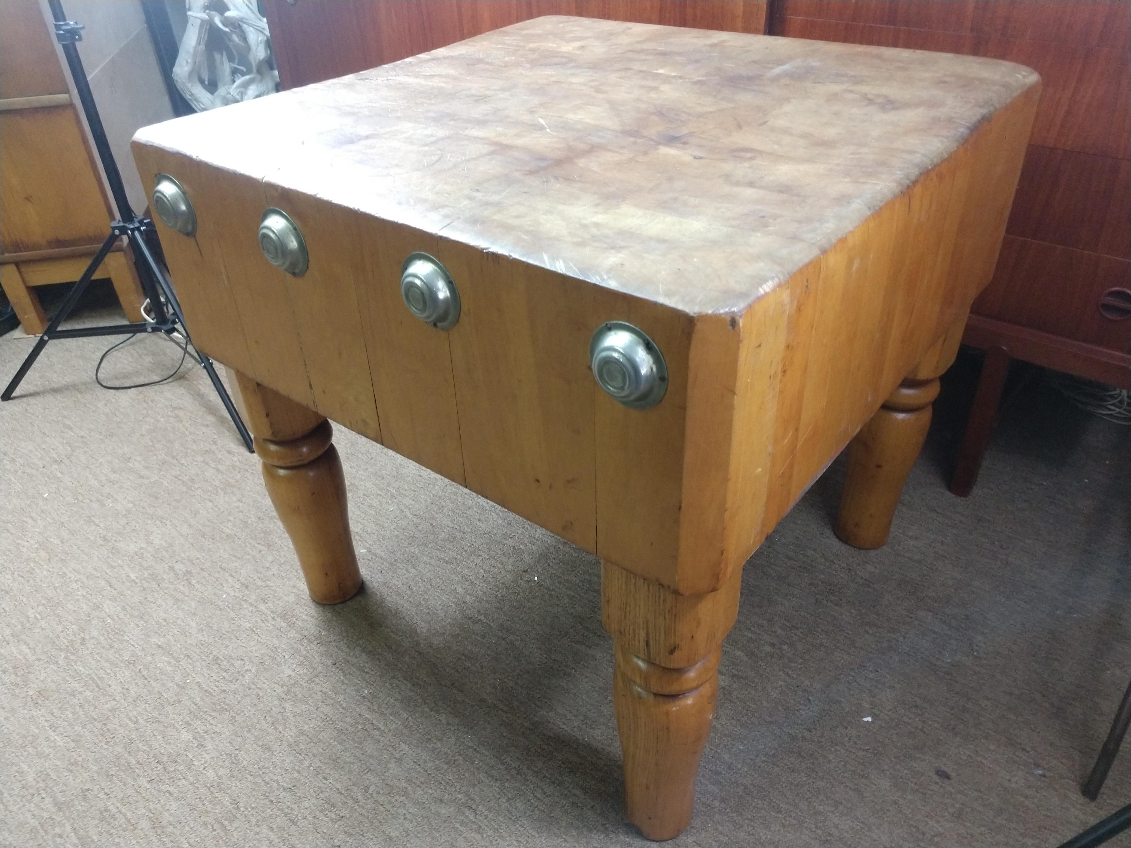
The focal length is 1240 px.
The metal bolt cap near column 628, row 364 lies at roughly 130 centimetres from the camera.
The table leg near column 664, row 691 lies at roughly 165 centimetres from the camera.
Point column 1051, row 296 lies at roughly 221 centimetres from the camera.
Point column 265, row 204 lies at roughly 159 centimetres from the camera.
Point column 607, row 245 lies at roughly 138 centimetres from the camera.
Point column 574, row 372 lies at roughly 139 centimetres from the camera.
